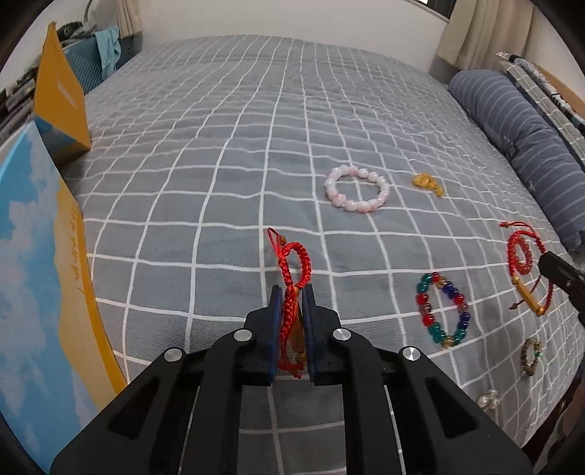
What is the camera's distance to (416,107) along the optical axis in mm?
504

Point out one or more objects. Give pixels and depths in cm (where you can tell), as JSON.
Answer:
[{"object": "grey checked bed", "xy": [219, 146], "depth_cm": 24.0}, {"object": "red cord bracelet", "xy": [293, 270]}]

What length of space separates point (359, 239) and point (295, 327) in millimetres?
103

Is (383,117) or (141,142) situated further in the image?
(383,117)

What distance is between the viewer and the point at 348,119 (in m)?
0.345

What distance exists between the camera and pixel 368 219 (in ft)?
0.647

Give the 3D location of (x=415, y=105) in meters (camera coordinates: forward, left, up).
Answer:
(0.512, -0.377, 0.407)

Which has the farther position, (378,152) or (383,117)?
(383,117)

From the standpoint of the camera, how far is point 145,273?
0.459 feet

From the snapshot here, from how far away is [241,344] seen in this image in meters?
0.070

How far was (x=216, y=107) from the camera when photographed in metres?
0.319

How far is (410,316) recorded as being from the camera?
149 mm

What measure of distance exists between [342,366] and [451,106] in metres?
1.026

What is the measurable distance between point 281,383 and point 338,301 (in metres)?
0.068

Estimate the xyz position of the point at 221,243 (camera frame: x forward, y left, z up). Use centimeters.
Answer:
(16.3, 5.2, -0.3)

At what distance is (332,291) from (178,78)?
25.22 inches

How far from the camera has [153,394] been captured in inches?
1.81

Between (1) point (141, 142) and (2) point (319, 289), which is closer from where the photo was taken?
(2) point (319, 289)
